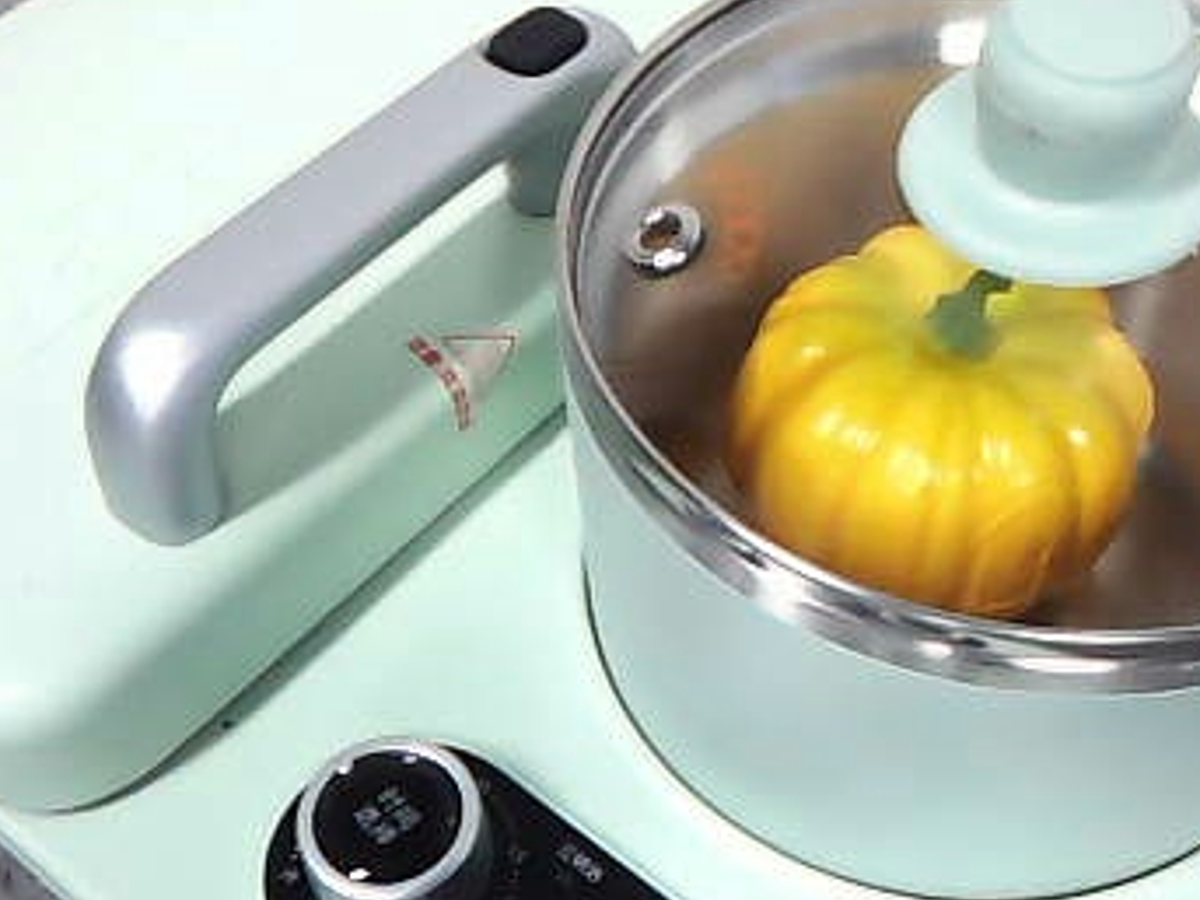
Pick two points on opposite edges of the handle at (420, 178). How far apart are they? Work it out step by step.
Actual size: about 13.6 cm
Edge pixels: (101, 481), (594, 14)
Size in pixels = sqrt((594 - 101)^2 + (481 - 14)^2) = 679 px
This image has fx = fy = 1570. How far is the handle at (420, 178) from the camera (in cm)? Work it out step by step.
Depth = focal length * actual size / size in pixels = 1570 * 13.6 / 679 = 31.4 cm
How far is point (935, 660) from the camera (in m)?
0.225
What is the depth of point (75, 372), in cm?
31.7
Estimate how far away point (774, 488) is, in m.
0.303
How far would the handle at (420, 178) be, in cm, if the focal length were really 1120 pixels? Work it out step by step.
Depth = focal length * actual size / size in pixels = 1120 * 13.6 / 679 = 22.4 cm
